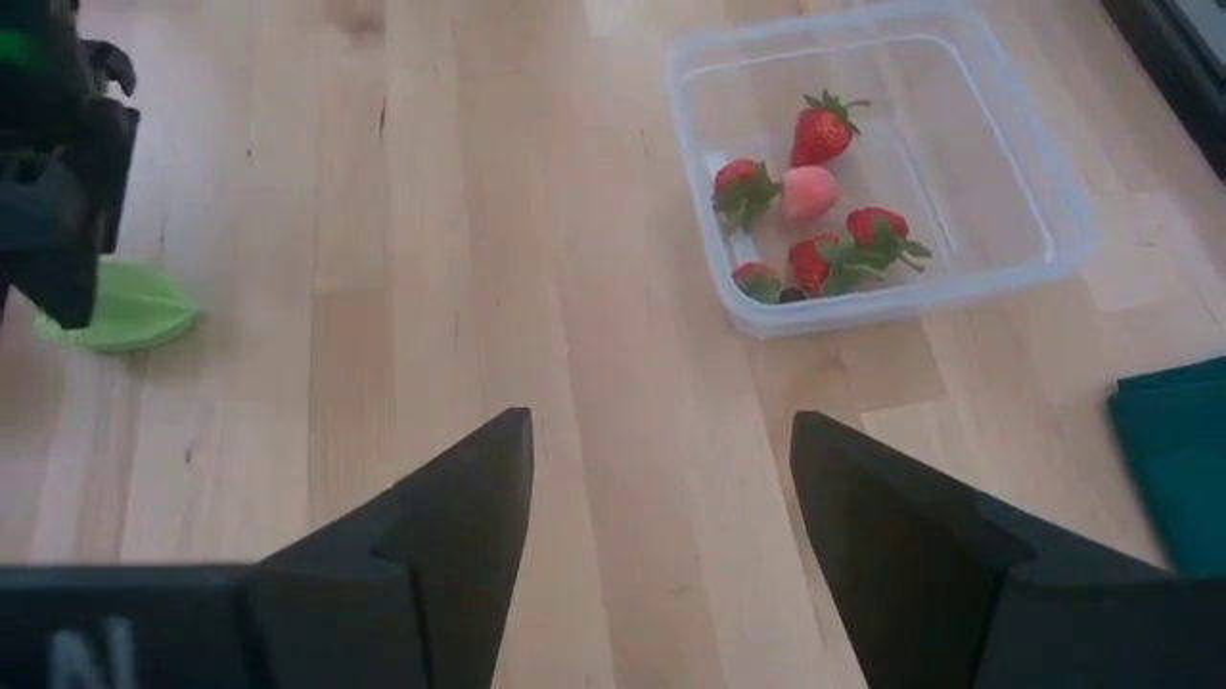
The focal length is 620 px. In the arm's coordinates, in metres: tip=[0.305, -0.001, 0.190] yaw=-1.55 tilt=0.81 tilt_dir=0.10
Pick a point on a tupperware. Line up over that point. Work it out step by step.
Tupperware: at (882, 163)
Going straight down, the gripper lands at: (668, 570)
Gap right in the image: about 0.135 m
Gap up in the image: about 0.223 m
Image right, in the arm's axes = (cos(yaw), sin(yaw)) = (cos(-1.55), sin(-1.55)) = (0.021, -1.000)
Image up, in the arm's axes = (-sin(yaw), cos(yaw)) = (1.000, 0.021)
Move = gap right * image right + gap up * image up = 0.135 * (0.021, -1.000) + 0.223 * (1.000, 0.021) = (0.226, -0.130) m
New position = tip + move = (0.305, -0.001) + (0.226, -0.130) = (0.531, -0.131) m
Distance to move = sqrt(0.226^2 + (-0.130)^2) = 0.261 m
Lined up before moving (within 0.02 m)? 0.261 >= 0.02, so no
